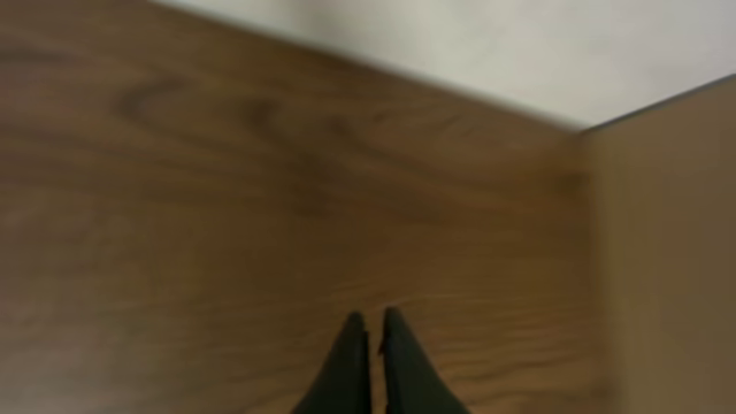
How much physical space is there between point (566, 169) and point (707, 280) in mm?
184

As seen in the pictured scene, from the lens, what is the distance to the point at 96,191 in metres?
0.254

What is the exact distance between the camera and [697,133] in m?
0.403

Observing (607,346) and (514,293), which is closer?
(514,293)

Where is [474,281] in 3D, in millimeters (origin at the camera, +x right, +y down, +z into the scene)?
(114, 78, 385)

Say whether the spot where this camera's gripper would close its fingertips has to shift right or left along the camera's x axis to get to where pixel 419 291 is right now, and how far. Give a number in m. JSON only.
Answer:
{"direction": "right", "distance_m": 0.052}

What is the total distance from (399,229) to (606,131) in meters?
0.341

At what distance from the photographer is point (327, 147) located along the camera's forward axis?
0.336 m

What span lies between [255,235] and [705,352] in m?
0.474

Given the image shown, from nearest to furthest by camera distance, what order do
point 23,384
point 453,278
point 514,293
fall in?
point 23,384 < point 453,278 < point 514,293

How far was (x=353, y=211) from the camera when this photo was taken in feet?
1.105

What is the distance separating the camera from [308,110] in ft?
1.097

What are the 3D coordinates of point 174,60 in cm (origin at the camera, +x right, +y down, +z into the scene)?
(-14.9, -11.4, 29.1)

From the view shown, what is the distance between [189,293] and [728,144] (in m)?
0.528

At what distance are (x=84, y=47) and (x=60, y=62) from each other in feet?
0.063

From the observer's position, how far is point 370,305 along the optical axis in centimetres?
32.9

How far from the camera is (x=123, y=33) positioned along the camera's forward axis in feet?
0.911

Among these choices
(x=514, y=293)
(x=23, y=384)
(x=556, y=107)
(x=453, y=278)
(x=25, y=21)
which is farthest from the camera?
(x=556, y=107)

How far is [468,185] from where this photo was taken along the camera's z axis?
0.403m

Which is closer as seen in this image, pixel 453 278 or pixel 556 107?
pixel 453 278

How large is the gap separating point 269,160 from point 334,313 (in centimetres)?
13.9

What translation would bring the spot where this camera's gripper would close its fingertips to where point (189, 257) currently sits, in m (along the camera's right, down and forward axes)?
(-0.128, 0.003, 0.178)

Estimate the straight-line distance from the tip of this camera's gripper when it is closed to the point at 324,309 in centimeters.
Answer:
22.4

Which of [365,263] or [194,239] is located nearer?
[194,239]

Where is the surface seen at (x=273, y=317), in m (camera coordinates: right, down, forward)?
(-0.071, 0.088, 0.291)

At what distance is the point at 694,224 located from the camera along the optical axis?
39.9cm

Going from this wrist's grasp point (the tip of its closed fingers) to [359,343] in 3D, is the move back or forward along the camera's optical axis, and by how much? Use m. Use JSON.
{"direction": "back", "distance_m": 0.019}
